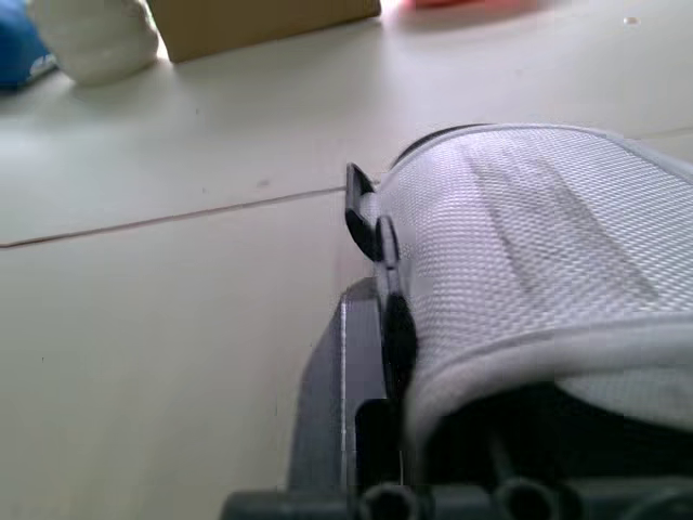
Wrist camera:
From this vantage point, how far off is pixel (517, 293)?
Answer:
6.3 centimeters
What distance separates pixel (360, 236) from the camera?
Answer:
10.5 centimeters
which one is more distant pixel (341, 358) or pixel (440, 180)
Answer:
pixel (440, 180)
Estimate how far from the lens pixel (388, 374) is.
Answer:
6.5 centimeters
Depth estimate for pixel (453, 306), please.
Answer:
6.5 centimeters
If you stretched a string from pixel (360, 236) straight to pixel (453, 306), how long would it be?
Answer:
4.4 centimeters
